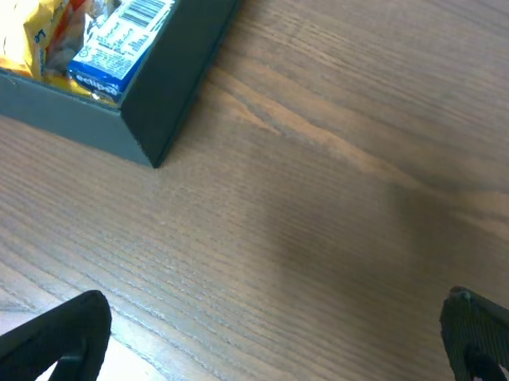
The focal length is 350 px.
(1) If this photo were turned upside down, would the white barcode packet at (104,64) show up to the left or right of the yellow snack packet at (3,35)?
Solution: Left.
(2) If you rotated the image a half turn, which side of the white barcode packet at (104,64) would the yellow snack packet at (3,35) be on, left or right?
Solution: Right.
